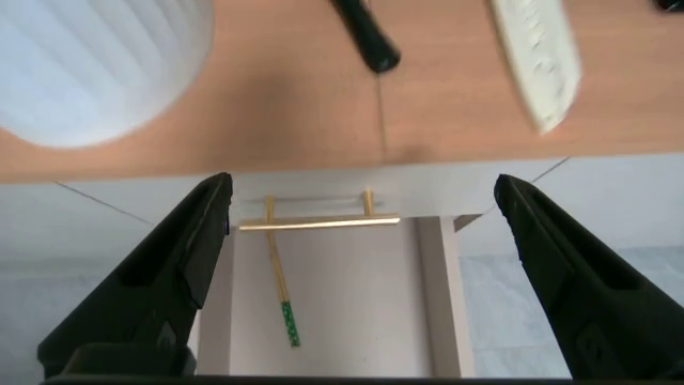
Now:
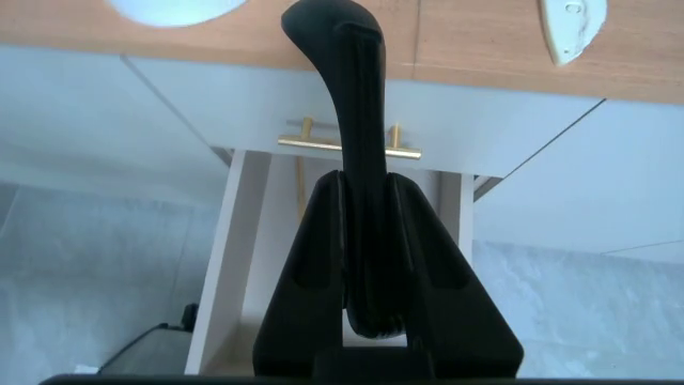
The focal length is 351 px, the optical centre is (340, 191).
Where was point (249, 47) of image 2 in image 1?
[185, 159]
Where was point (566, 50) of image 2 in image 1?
[548, 116]
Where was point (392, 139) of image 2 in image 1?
[366, 205]
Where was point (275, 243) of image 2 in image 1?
[253, 309]
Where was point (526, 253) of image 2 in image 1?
[508, 260]
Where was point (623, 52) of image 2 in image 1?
[605, 109]
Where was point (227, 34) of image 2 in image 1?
[155, 146]
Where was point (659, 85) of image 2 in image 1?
[649, 141]
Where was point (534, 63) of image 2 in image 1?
[516, 134]
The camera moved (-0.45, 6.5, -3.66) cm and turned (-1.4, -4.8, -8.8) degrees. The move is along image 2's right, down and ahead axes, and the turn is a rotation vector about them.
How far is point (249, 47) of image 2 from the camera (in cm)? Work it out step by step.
In image 1: (185, 159)
Lens distortion: small
Without the rotation = (185, 159) rotated by (1.4, 4.8, 8.8) degrees = (225, 131)
Parallax in y = 131 - 47 = 84 px
Pixels from centre = 131 - 191 = -60 px
Depth = (focal length * move down - pixels from centre * move ahead) / parallax = (351 * 6.5 - (-60) * (-3.66)) / 84 = (2281.5 - 219.6) / 84 = 2061.9 / 84 = 24.5 cm
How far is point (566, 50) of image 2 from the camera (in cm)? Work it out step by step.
In image 1: (548, 116)
Lens distortion: small
Without the rotation = (548, 116) rotated by (1.4, 4.8, 8.8) degrees = (601, 140)
Parallax in y = 140 - 50 = 90 px
Pixels from centre = 140 - 191 = -51 px
Depth = (focal length * move down - pixels from centre * move ahead) / parallax = (351 * 6.5 - (-51) * (-3.66)) / 90 = (2281.5 - 186.66) / 90 = 2094.84 / 90 = 23.3 cm
